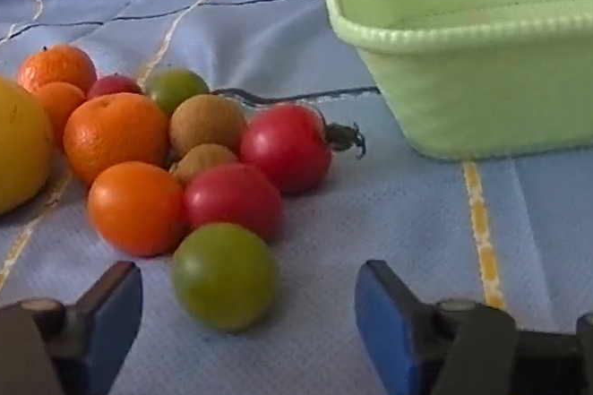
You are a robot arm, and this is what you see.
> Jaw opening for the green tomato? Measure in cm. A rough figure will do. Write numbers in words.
three centimetres
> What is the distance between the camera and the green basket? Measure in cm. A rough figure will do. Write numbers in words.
eighteen centimetres
